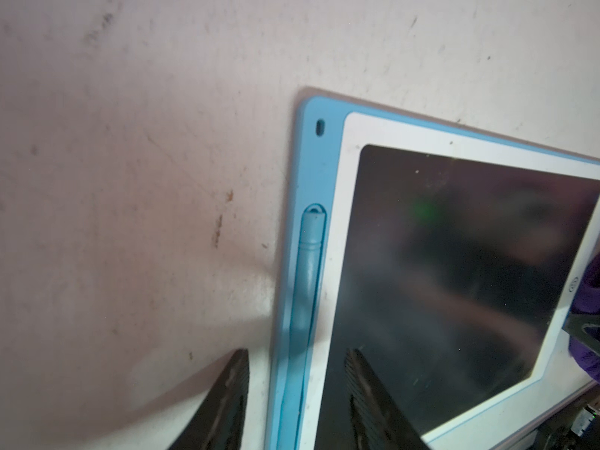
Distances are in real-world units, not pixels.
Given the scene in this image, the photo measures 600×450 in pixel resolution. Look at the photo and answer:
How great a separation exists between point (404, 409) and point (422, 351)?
0.125 feet

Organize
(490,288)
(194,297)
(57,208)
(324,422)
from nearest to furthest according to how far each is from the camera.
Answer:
(57,208)
(194,297)
(324,422)
(490,288)

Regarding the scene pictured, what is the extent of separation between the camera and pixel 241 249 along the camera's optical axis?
0.275ft

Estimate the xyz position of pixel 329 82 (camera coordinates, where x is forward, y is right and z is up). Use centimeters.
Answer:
(8.1, 0.9, 4.3)

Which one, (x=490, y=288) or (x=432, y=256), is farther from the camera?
(x=490, y=288)

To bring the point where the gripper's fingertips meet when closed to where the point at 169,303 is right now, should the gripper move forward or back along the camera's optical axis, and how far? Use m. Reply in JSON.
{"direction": "back", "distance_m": 0.018}

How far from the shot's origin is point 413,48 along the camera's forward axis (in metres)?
0.09

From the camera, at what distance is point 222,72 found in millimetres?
67

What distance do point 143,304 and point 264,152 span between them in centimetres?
5.7

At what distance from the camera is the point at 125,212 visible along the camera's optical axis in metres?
0.07

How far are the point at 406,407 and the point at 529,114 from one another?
6.53 inches

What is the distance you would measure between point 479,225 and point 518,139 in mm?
47

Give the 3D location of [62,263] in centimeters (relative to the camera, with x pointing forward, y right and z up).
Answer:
(6.3, -6.1, -0.9)

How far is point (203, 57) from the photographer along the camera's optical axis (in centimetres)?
6.4

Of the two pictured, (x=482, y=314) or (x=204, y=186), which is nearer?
(x=204, y=186)

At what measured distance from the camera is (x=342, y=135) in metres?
0.09

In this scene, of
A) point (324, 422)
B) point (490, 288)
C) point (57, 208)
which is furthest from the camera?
point (490, 288)

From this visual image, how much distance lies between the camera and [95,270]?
0.07 meters

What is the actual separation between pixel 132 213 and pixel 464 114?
0.13 metres

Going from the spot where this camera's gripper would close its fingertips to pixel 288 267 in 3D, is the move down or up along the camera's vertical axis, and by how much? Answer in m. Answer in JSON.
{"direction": "up", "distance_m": 0.035}

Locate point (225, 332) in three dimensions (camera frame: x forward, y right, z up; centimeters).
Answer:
(8.9, -2.7, -3.6)

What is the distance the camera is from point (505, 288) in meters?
0.16

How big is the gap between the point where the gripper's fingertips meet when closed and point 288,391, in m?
0.02

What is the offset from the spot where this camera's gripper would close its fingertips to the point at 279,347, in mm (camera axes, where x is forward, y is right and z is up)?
(3, -6, 5)

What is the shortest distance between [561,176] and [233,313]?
0.675 feet

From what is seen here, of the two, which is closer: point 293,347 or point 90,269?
point 90,269

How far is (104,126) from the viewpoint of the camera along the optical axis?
5.9 cm
